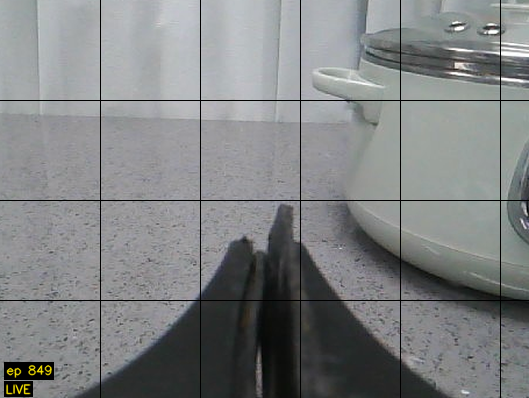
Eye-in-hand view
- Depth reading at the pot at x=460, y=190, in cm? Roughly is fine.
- It's roughly 32 cm from the lens.
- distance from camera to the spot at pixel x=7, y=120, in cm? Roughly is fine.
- Maybe 73 cm.
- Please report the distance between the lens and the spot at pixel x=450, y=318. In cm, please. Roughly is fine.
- About 33 cm from the camera.
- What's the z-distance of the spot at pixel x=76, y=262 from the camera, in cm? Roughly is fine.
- The spot at pixel x=76, y=262 sits about 38 cm away.
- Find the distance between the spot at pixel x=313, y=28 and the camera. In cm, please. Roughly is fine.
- Close to 74 cm.
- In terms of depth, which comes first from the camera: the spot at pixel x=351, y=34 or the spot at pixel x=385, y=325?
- It's the spot at pixel x=385, y=325.
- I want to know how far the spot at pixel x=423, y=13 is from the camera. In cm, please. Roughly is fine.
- I'd say 75 cm.
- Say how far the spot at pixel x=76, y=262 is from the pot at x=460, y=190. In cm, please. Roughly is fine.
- They're about 24 cm apart.
